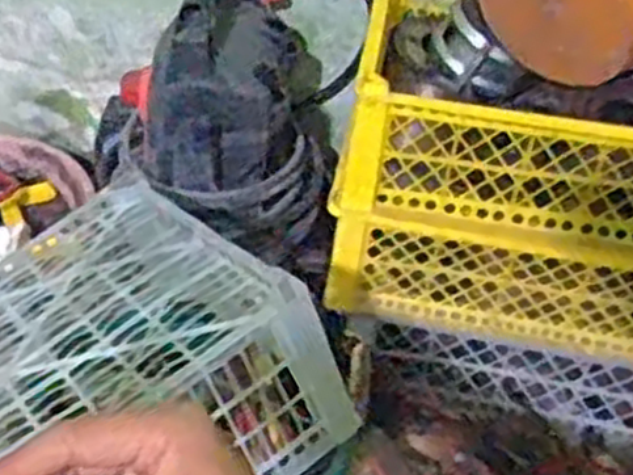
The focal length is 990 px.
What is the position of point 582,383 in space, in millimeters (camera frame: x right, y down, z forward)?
(279, 154, 1071)

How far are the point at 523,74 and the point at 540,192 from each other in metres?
0.129

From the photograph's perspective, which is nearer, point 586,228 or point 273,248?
point 586,228

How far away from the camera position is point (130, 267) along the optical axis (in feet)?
2.756

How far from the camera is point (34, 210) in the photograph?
1247 mm

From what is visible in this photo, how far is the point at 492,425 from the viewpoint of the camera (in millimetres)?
1120

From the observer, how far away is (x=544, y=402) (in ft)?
3.603

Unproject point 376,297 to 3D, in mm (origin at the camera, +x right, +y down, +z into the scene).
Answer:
(60, 61, 1017)

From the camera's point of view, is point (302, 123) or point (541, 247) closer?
point (541, 247)

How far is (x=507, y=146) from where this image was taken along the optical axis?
87.4 cm

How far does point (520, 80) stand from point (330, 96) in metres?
0.309

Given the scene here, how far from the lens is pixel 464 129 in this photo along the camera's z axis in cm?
86.9

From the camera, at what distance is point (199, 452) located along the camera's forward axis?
371 millimetres

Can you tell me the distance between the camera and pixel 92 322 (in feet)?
2.581

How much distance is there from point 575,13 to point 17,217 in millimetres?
702

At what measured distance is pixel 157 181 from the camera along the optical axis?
3.154ft

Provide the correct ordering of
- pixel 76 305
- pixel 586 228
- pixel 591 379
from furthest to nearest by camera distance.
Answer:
pixel 591 379
pixel 586 228
pixel 76 305

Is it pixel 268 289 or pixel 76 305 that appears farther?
pixel 76 305

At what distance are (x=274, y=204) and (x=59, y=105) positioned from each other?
0.404m

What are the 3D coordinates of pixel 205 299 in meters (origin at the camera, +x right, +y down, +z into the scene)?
(-0.086, 0.048, 0.754)

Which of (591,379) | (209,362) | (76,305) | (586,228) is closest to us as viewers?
(209,362)

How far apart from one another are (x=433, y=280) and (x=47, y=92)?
594 millimetres

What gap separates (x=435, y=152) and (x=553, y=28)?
16.8 centimetres
